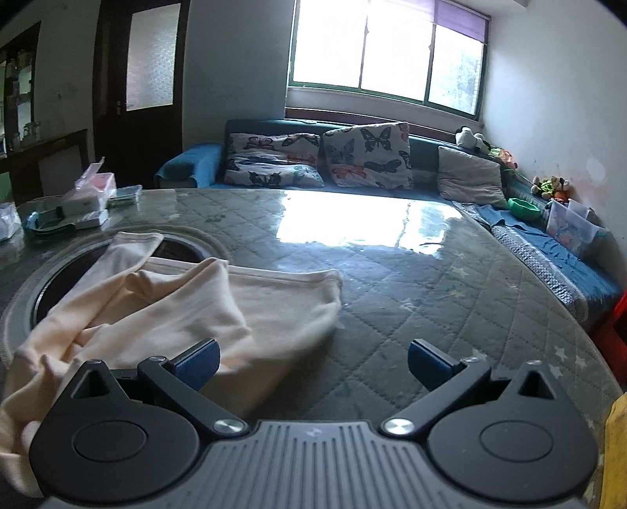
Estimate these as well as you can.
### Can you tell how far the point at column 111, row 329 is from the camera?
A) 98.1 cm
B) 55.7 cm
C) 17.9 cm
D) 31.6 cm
C

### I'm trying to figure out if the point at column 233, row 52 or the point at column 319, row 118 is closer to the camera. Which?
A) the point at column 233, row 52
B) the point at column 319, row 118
A

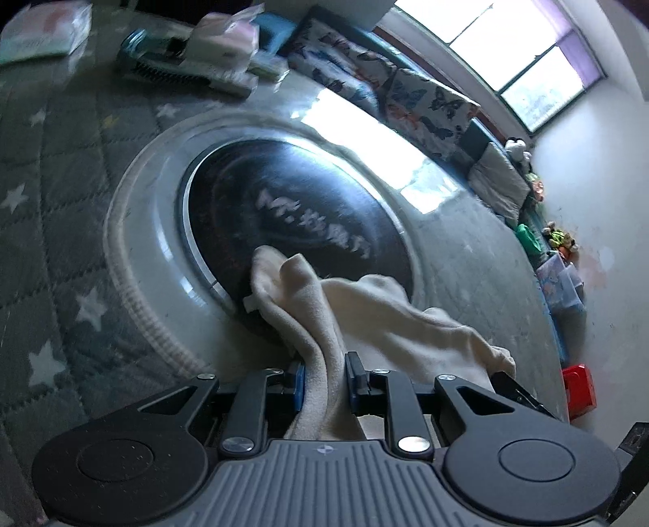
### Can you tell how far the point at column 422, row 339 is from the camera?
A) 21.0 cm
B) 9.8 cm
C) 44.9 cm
A

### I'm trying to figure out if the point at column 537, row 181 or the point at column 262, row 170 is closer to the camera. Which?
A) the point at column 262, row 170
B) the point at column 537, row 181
A

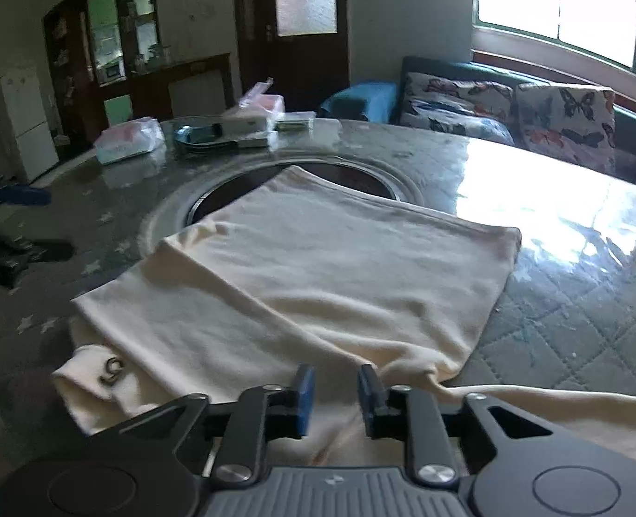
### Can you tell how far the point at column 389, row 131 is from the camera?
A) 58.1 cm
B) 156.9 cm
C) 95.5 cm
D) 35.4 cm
A

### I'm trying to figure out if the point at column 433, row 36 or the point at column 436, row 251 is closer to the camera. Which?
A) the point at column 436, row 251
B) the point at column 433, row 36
A

